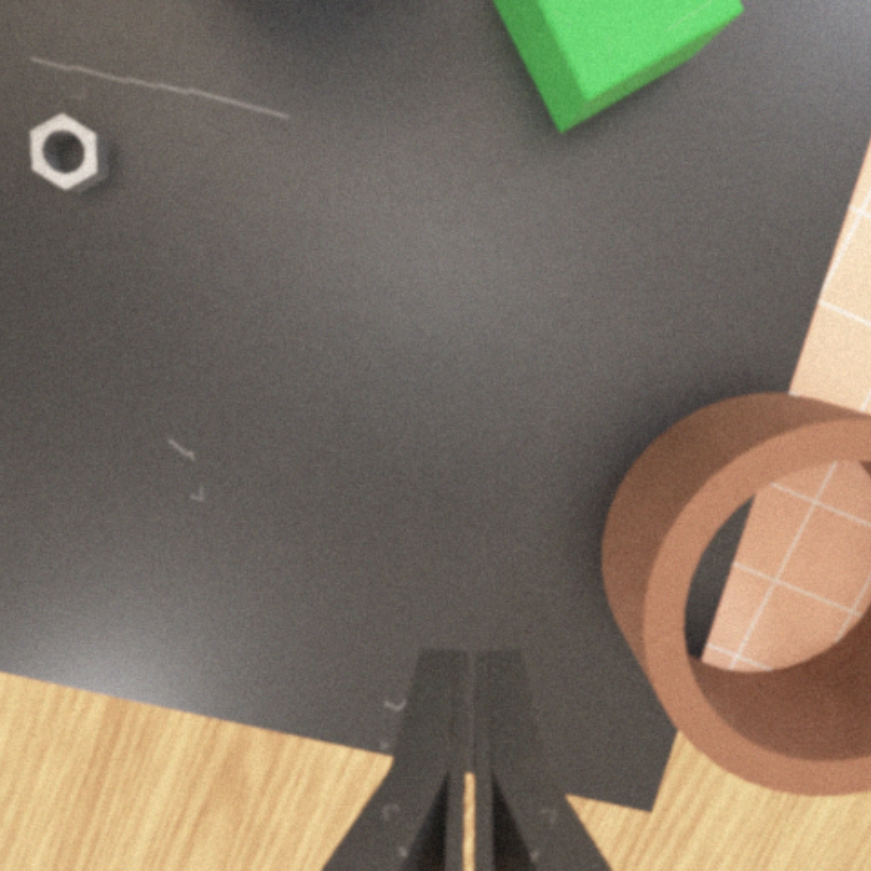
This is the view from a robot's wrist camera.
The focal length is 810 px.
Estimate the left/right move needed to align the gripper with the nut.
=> Something like 11 centimeters to the left.
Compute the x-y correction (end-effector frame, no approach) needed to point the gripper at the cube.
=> I'd say 3 centimeters to the right and 8 centimeters up.
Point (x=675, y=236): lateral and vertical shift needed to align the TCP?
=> It needs 5 centimeters to the right and 4 centimeters up.
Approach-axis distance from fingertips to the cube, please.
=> 11 centimeters forward.
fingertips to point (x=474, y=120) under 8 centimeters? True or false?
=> False
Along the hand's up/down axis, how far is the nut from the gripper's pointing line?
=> About 6 centimeters up.
